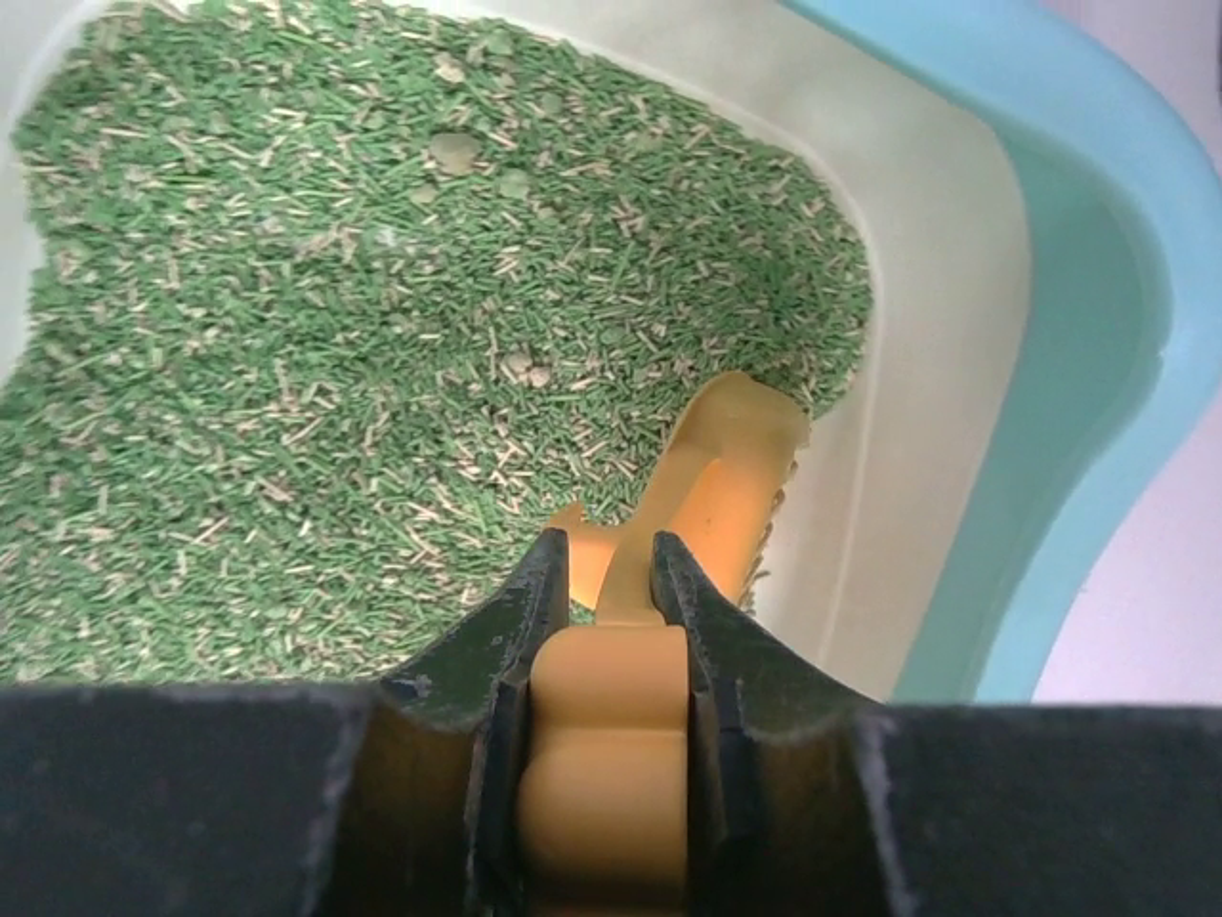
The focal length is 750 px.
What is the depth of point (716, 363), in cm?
26.3
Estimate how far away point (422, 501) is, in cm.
27.4
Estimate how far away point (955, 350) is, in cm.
23.0
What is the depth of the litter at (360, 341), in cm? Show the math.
Physical span ≈ 28.7 cm
Edge pixels: (29, 341), (863, 341)
Span in pixels = 863 - 29 = 834 px
Distance = focal length × physical span / span in pixels = 750 × 28.7 / 834 = 25.8 cm
